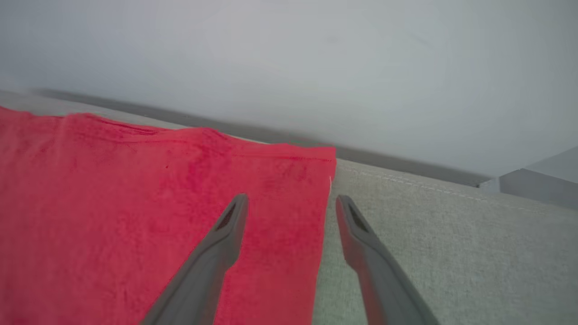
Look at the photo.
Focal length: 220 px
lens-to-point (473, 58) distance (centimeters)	17.7
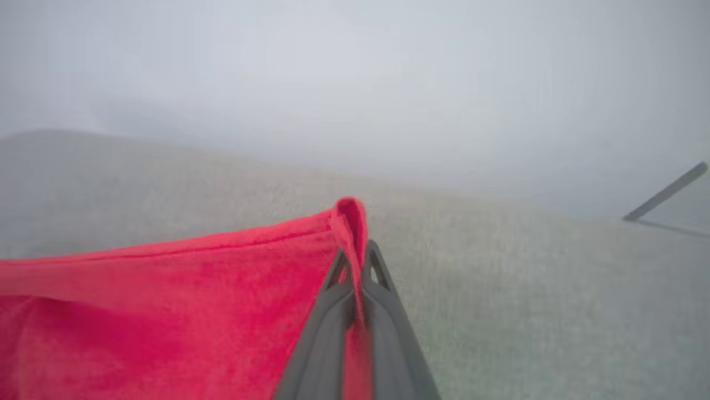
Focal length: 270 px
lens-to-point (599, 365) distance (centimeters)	16.0
